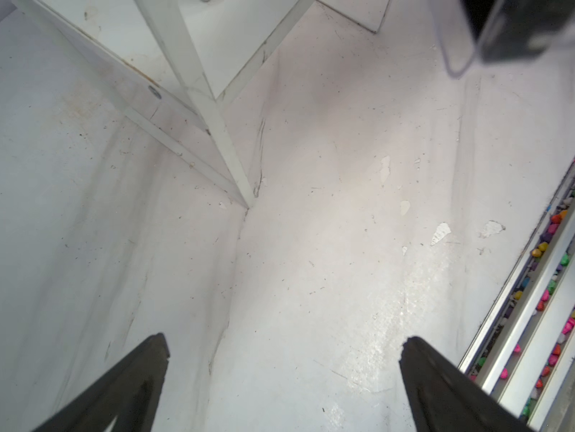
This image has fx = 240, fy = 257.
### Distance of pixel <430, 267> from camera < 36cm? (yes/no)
Yes

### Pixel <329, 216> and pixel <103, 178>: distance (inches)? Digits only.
10.7

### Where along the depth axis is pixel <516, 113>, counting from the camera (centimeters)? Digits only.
30.2

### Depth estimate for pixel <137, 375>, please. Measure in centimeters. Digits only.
7.7

